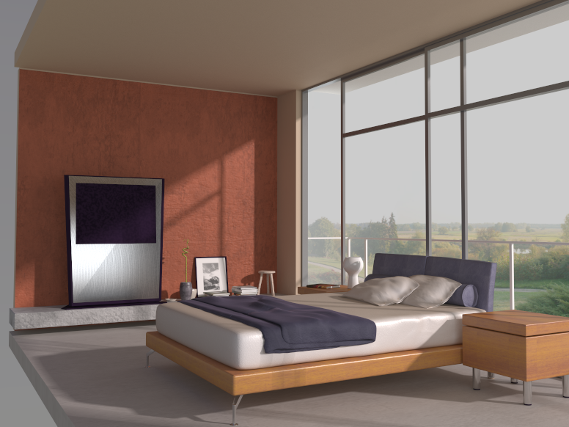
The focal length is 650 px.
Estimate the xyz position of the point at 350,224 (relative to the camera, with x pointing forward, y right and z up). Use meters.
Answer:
(25.85, 2.62, -0.45)

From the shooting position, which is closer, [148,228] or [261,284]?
[148,228]

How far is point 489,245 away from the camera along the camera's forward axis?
2470 cm

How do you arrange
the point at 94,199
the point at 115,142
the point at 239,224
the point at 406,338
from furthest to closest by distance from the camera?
the point at 239,224
the point at 115,142
the point at 94,199
the point at 406,338

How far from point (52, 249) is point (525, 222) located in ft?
66.5

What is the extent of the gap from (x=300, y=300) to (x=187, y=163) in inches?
145

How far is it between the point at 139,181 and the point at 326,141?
18.4 metres

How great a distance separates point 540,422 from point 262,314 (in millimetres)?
1987

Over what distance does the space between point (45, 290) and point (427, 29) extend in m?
5.42

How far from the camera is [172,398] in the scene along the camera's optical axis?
15.6ft

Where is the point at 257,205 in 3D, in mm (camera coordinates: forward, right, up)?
(9429, -384, 123)

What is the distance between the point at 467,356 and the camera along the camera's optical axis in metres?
4.89

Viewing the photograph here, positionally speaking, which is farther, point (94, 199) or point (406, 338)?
point (94, 199)

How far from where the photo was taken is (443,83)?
25.2 meters

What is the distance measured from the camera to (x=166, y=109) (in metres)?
8.83

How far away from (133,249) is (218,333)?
3965mm

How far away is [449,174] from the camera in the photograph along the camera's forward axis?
2507cm

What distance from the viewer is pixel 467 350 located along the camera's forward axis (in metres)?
4.90

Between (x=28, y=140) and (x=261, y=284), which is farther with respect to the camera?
(x=261, y=284)

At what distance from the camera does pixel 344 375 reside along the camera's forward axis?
4.49 meters

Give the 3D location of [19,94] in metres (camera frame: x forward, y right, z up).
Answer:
(7.99, -3.20, 1.44)

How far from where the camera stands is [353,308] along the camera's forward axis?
530cm

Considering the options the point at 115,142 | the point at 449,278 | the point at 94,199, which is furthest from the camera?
the point at 115,142
